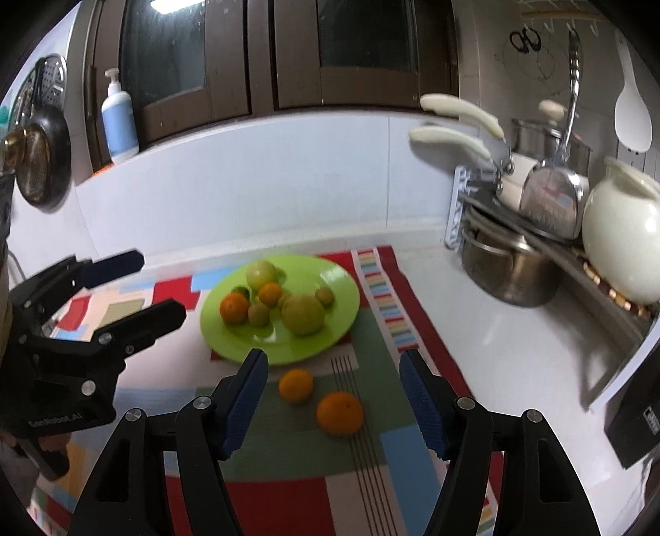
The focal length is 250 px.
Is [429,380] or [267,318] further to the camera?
[267,318]

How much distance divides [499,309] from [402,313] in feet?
0.513

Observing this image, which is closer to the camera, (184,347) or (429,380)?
(429,380)

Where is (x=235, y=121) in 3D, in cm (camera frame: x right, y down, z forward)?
(-16.8, -27.7, 34.7)

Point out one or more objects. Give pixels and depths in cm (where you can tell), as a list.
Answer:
- steel pot (509,268): 29.9 cm
- dark box (635,416)
- soap bottle (119,119)
- green plate (338,288): 35.4 cm

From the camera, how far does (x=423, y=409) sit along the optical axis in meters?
0.084

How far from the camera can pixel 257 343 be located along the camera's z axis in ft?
0.957

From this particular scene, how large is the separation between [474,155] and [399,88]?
19.0cm

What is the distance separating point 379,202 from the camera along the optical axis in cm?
41.8

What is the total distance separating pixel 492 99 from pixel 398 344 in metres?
0.470

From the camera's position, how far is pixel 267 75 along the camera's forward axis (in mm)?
309

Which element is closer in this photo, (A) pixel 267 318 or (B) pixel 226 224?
(A) pixel 267 318

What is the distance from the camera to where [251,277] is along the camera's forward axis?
14.02 inches

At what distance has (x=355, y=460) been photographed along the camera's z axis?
0.182 m

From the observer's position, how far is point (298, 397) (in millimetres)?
219

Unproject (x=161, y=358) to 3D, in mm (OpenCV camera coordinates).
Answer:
(-231, 102, 274)

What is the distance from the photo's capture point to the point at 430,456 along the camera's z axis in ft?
0.581

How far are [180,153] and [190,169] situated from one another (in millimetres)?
32
